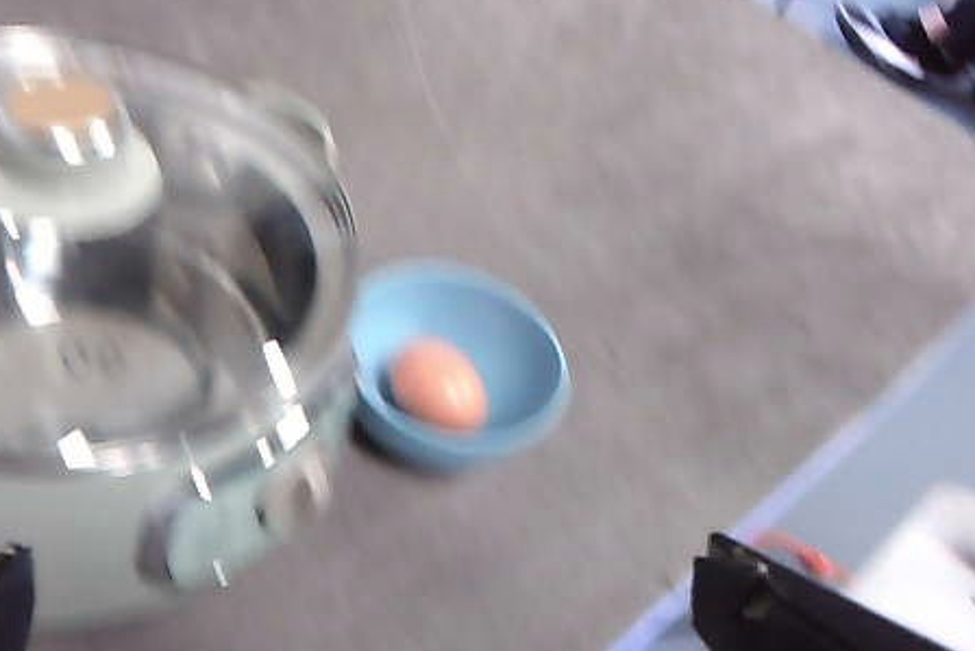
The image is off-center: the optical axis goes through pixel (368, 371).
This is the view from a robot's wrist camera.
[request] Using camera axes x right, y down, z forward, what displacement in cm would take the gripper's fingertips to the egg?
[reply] (3.5, -1.9, 37.0)
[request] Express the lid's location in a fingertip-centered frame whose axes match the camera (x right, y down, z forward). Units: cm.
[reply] (-15.9, -5.9, 30.9)
